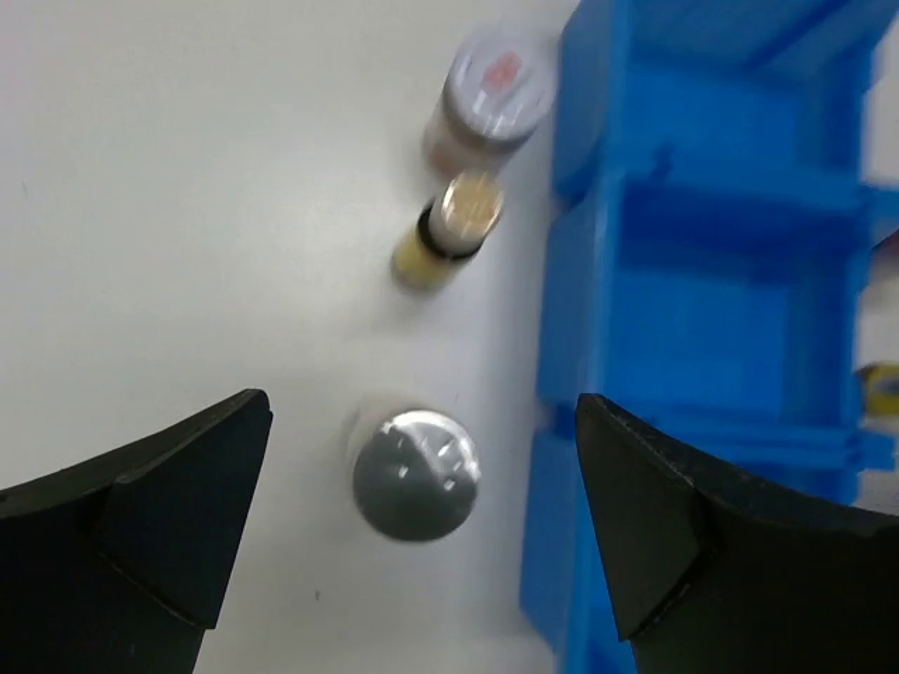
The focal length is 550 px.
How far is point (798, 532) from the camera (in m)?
0.056
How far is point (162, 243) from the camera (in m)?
0.360
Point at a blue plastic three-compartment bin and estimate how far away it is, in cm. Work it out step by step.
Pixel: (710, 246)
Endpoints: (542, 332), (853, 339)
Size in pixels = sqrt((853 - 542)**2 + (339 - 332)**2) = 311 px
True size ~ 22.4 cm
Depth = focal length * true size / size in pixels = 550 * 22.4 / 311 = 39.6 cm
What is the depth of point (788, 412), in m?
0.429
